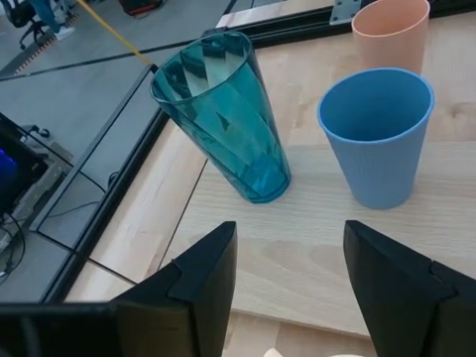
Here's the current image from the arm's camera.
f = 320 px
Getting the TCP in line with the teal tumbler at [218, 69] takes 51 mm to the left and 52 mm up.
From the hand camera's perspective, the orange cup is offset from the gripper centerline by 104 mm up.
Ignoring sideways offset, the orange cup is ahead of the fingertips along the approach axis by 310 mm.
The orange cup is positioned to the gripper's right.
